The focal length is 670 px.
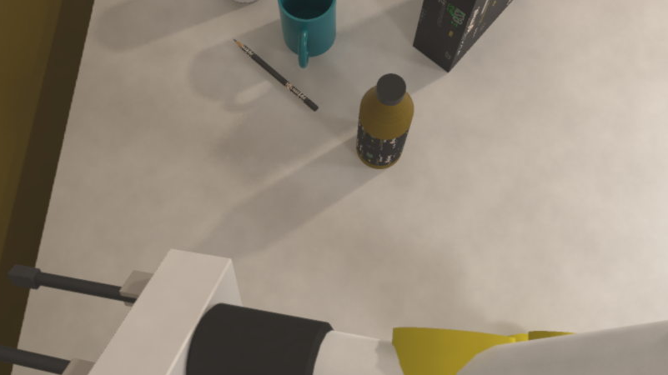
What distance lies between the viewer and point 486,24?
872 millimetres

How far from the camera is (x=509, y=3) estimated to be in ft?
2.98

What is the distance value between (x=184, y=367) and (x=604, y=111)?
69.2 centimetres

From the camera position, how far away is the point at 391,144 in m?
0.76

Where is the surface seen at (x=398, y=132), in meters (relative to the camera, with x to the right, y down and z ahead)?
(0.069, -0.059, 0.729)

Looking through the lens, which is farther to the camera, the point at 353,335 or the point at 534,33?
the point at 534,33

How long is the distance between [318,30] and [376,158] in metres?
0.17

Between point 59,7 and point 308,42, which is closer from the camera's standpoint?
point 308,42

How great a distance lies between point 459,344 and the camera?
1.096ft

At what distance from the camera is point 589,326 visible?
80.2cm

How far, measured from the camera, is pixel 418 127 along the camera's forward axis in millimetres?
867

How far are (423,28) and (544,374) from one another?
0.61m

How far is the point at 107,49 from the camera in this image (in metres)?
0.90

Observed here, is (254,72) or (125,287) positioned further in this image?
(254,72)

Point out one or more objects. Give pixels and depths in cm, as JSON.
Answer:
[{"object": "mug", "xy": [308, 4], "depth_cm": 89.5}, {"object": "bottle", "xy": [384, 122], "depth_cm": 71.2}, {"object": "pencil", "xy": [278, 77], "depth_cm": 87.7}]

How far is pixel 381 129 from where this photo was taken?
28.38 inches

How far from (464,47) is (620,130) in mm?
226

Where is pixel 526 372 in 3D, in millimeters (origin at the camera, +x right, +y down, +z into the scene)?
(85, 82, 300)
